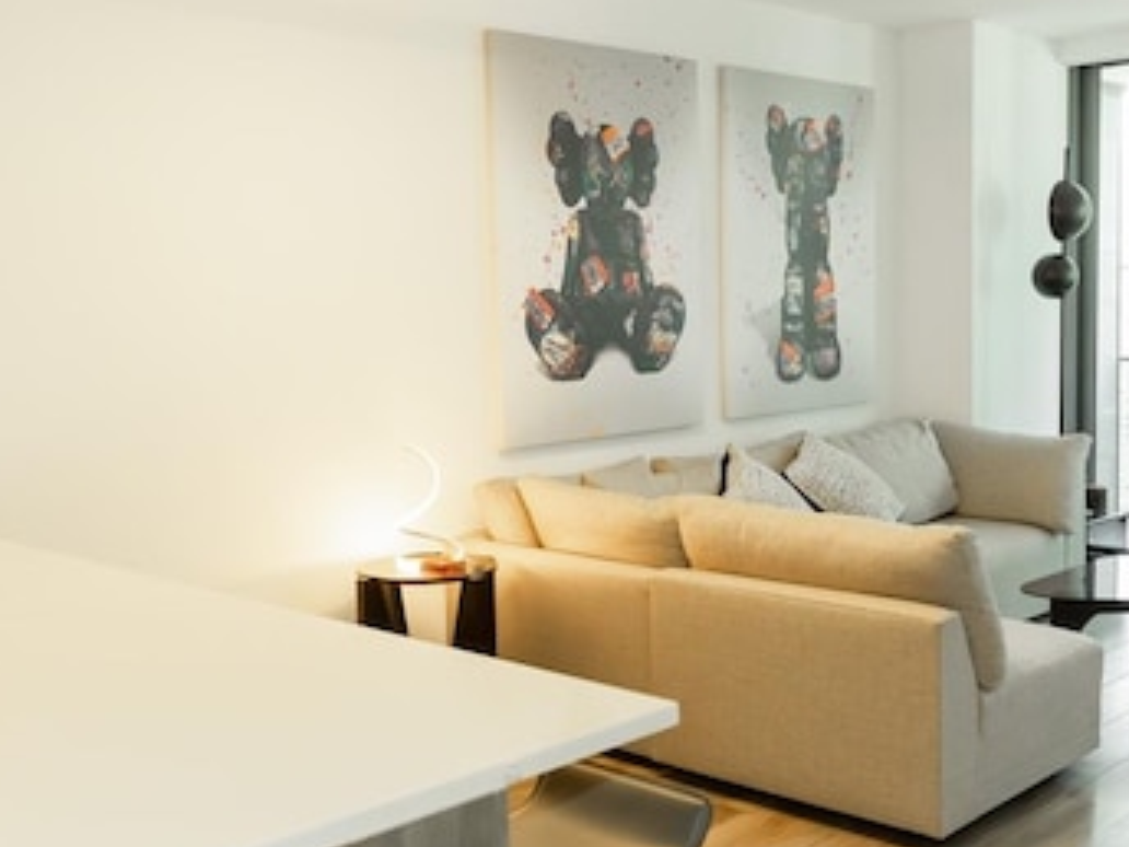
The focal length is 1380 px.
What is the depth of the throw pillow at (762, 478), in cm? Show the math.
Edge pixels: (720, 493), (814, 507)
Physical size ≈ 35.6 cm
Apparent size = √((814 − 720)² + (507 − 493)²) = 95 px
Depth = focal length × physical size ÷ apparent size = 1380 × 35.6 ÷ 95 = 517.1 cm
